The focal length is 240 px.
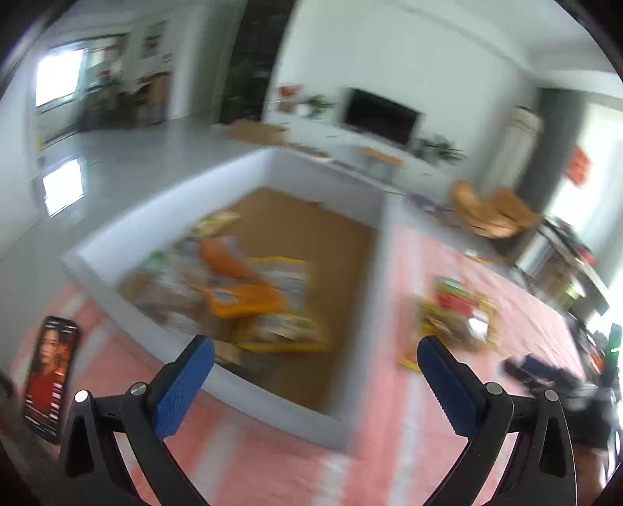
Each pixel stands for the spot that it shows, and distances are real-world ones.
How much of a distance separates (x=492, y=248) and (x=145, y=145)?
4.10 m

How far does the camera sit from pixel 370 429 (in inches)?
8.05

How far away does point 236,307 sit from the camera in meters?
0.24

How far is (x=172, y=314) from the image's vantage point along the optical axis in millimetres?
223

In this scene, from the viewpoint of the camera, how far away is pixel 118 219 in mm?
201

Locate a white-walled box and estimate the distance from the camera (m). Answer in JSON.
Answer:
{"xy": [273, 401], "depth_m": 0.127}

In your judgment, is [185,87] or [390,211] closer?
[390,211]

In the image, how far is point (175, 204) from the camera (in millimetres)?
289

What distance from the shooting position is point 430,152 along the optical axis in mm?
2330

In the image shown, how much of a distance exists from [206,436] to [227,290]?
154 mm

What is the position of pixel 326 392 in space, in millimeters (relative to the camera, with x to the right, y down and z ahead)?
(12, 126, 219)

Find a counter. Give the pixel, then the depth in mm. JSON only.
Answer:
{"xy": [389, 448], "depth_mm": 190}

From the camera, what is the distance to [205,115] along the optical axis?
312.1 centimetres

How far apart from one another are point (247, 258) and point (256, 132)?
2566 millimetres

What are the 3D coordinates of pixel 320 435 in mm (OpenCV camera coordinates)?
(3, 99, 117)

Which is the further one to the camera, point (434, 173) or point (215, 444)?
point (434, 173)

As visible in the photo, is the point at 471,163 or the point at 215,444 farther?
the point at 471,163

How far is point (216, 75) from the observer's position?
2599mm

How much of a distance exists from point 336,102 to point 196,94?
2460 mm

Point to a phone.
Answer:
(51, 374)
